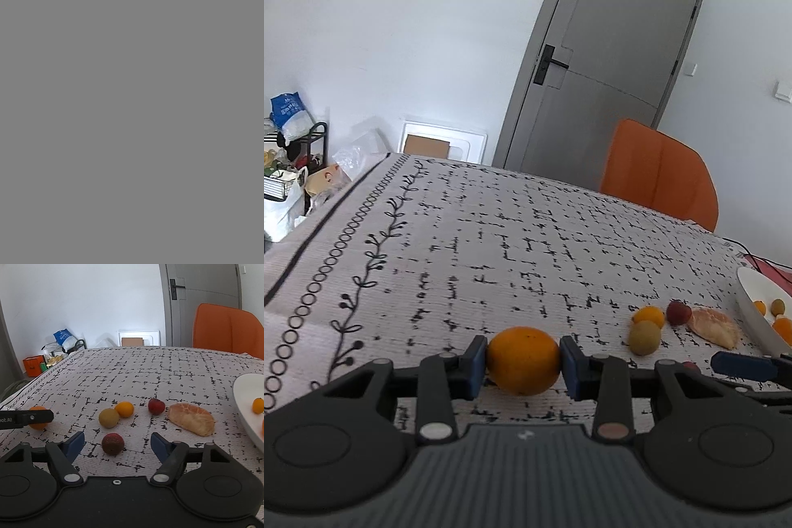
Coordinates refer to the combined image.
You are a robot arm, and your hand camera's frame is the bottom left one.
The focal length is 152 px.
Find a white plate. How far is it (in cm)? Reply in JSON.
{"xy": [245, 394], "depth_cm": 18.1}
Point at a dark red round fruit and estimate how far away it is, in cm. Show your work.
Pixel: (112, 443)
Edges: (101, 444), (124, 444)
Apparent size = 124 - 101 = 23 px
Real size: about 2.6 cm
Depth = focal length * real size / apparent size = 152 * 2.6 / 23 = 17.2 cm
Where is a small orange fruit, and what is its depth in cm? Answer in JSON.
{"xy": [124, 409], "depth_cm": 21.2}
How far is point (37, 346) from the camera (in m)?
2.153
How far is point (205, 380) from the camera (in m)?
0.260
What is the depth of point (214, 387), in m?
0.243
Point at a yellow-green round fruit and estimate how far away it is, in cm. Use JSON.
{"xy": [108, 417], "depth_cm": 20.0}
